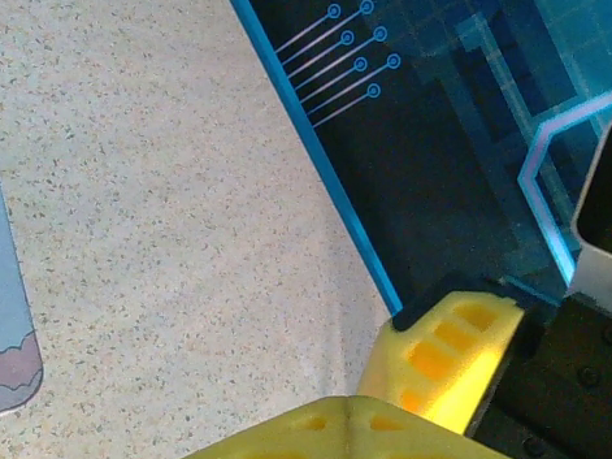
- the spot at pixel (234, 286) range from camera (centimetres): 42.2
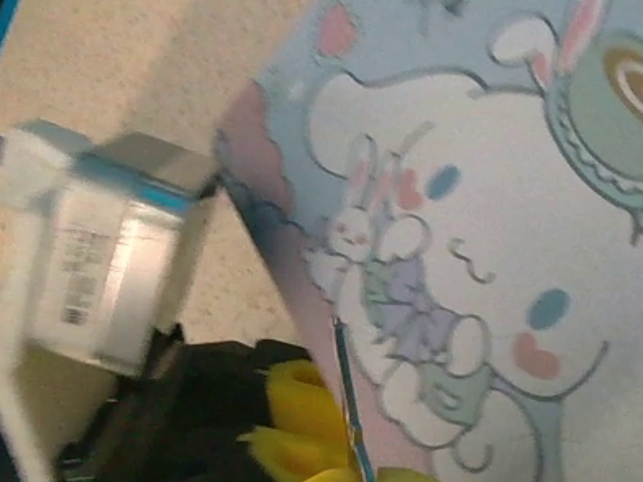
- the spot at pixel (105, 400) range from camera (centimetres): 16.0
